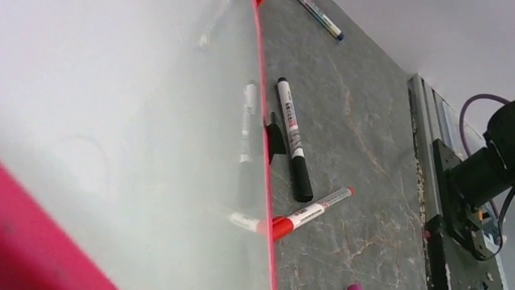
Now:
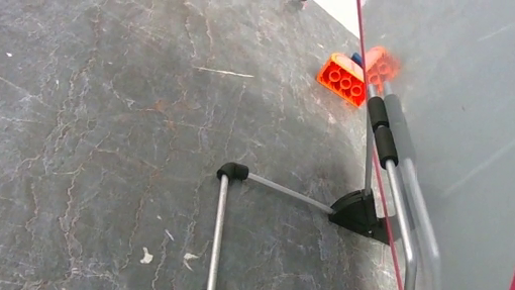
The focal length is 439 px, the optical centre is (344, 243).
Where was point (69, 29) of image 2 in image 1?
out of view
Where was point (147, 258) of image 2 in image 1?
out of view
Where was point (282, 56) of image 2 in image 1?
out of view
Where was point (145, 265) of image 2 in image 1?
out of view
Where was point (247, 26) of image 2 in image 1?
out of view
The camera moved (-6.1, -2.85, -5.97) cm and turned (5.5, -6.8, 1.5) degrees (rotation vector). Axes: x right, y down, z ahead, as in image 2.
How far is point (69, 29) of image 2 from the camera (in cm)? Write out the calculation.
In image 1: out of view, so can't triangulate
Estimated depth ~ 30.7 cm
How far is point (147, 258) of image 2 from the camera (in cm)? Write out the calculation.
In image 1: out of view, so can't triangulate
Estimated depth ~ 24.1 cm
